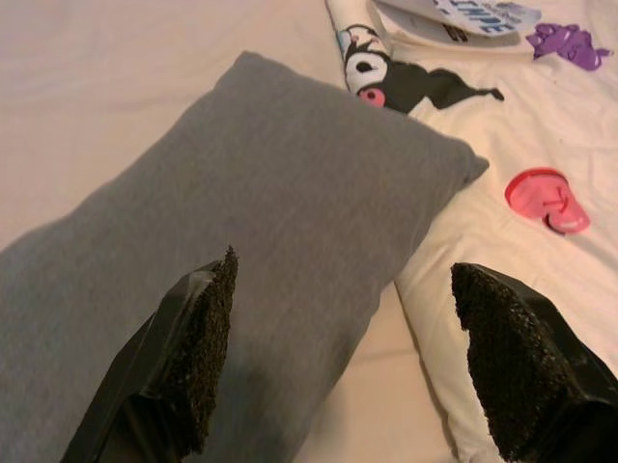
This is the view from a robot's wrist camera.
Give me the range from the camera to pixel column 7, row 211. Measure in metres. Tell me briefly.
In camera coordinates, pixel column 7, row 211 has a depth of 0.364 metres.

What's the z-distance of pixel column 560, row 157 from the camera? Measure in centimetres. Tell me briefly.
From where the picture was taken, pixel column 560, row 157 is about 39.4 centimetres away.

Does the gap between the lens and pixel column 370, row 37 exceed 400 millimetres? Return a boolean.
true

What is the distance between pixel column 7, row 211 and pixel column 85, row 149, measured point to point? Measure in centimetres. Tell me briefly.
The distance from pixel column 7, row 211 to pixel column 85, row 149 is 9.5 centimetres.

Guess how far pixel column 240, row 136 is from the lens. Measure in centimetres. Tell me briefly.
The distance between the lens and pixel column 240, row 136 is 31.0 centimetres.

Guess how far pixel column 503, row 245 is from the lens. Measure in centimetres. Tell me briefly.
Pixel column 503, row 245 sits 33.4 centimetres from the camera.

